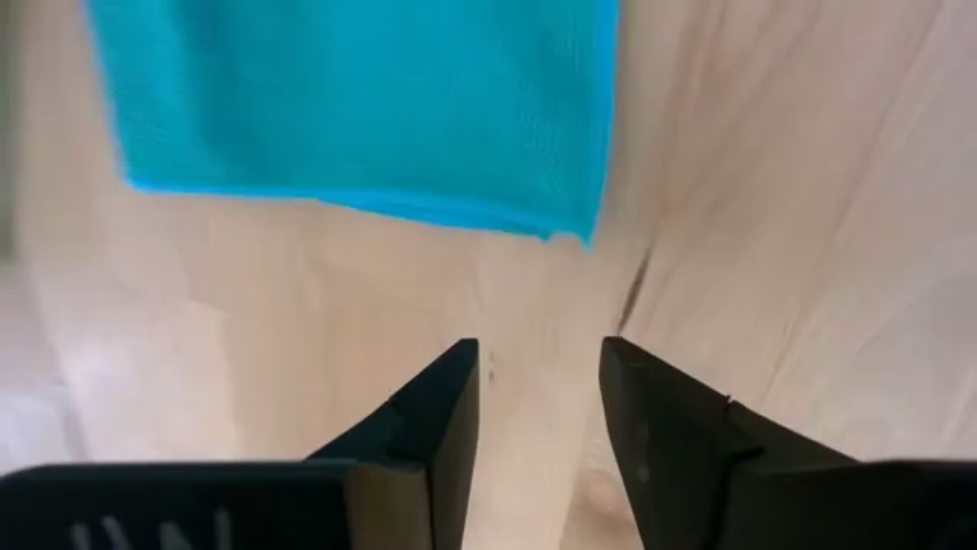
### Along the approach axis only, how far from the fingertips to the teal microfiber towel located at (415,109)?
0.039 m

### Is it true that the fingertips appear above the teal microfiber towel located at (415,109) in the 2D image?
no

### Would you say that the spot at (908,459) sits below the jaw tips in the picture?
yes

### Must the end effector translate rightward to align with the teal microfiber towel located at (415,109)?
no

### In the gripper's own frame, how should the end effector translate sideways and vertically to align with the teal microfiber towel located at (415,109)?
left 0.030 m; up 0.053 m

